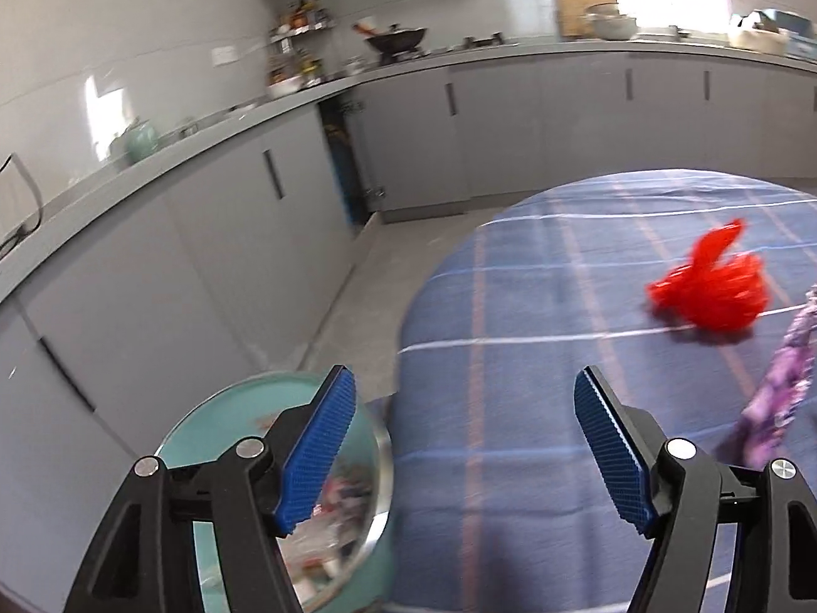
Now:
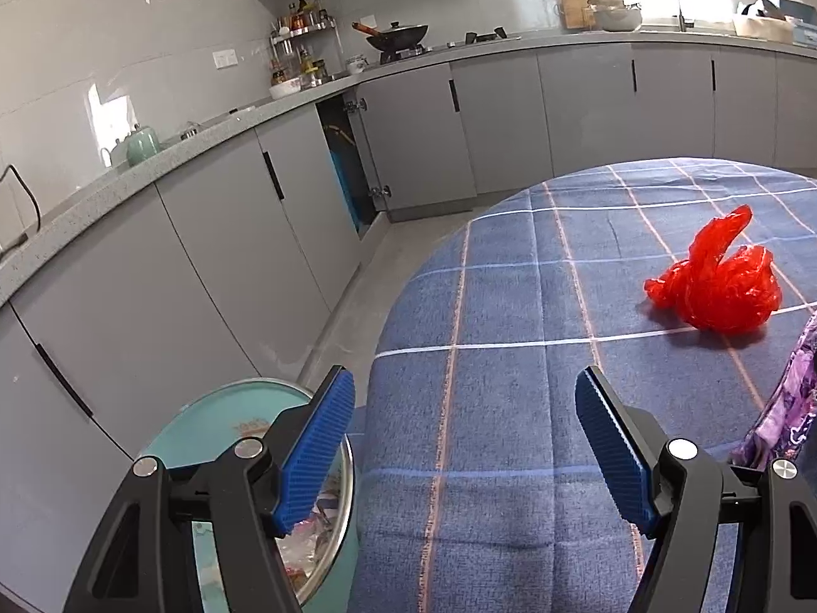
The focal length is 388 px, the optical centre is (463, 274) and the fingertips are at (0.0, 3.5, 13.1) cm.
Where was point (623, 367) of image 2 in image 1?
[628, 360]
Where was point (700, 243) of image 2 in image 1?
[696, 251]
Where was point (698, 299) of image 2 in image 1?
[695, 300]
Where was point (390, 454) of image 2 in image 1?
[427, 438]
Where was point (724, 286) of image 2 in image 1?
[718, 289]
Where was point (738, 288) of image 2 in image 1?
[730, 291]
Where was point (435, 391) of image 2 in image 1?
[463, 380]
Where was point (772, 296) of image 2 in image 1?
[761, 298]
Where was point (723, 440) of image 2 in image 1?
[716, 423]
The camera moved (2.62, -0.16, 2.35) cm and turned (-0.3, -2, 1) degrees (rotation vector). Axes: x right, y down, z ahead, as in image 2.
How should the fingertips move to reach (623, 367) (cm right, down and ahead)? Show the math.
In image 1: (628, 360)
Lens distortion: too large to triangulate
Estimated depth ≈ 21.4 cm
Right of the camera ≈ 9.6 cm
Down from the camera ≈ 5.6 cm
From the fingertips = (right, down, depth) − fingertips = (9.6, 5.6, 21.4) − (0.0, 3.5, 13.1) = (9.6, 2.1, 8.3) cm
Is that point where the fingertips would close? no
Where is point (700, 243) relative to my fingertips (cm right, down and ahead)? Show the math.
In image 1: (696, 251)
Lens distortion: too large to triangulate
Estimated depth ≈ 21.0 cm
Right of the camera ≈ 14.9 cm
Down from the camera ≈ -1.9 cm
From the fingertips = (right, down, depth) − fingertips = (14.9, -1.9, 21.0) − (0.0, 3.5, 13.1) = (14.9, -5.4, 7.9) cm
Is that point where the fingertips would close? no
